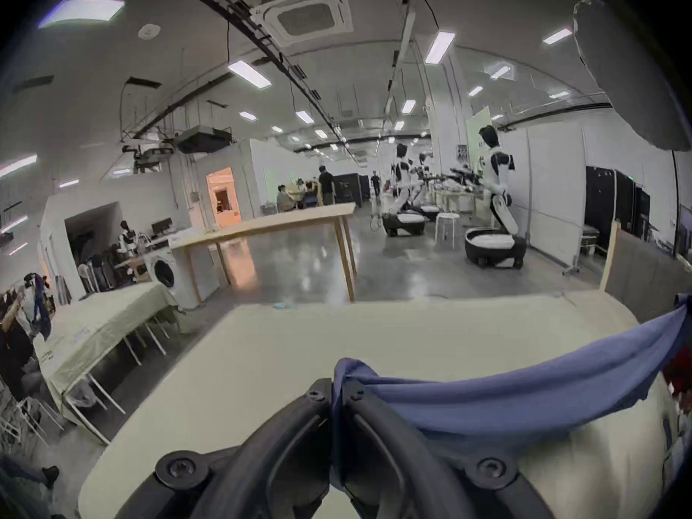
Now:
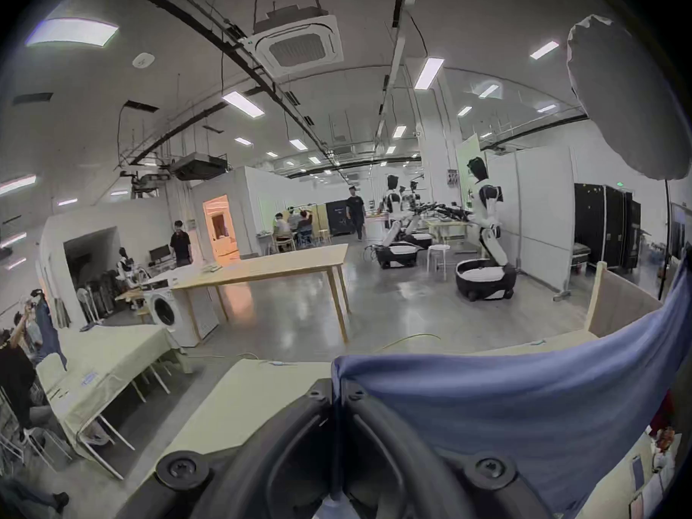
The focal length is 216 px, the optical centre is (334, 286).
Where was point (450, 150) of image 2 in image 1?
[461, 125]
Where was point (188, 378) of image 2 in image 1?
[186, 339]
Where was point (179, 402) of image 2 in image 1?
[175, 363]
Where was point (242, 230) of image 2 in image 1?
[247, 202]
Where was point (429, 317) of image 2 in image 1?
[438, 280]
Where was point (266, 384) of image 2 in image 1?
[264, 323]
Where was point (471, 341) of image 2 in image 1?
[483, 304]
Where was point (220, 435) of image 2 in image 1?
[205, 376]
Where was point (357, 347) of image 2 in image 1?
[364, 306]
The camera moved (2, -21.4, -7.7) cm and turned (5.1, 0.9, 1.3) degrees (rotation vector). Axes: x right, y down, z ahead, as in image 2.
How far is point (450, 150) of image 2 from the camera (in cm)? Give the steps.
Same point in image 1: (461, 125)
Lens distortion: too large to triangulate
Depth by eye ≈ 413.8 cm
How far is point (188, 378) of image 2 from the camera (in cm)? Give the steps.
Same point in image 1: (186, 339)
Lens distortion: too large to triangulate
Depth by eye ≈ 157.2 cm
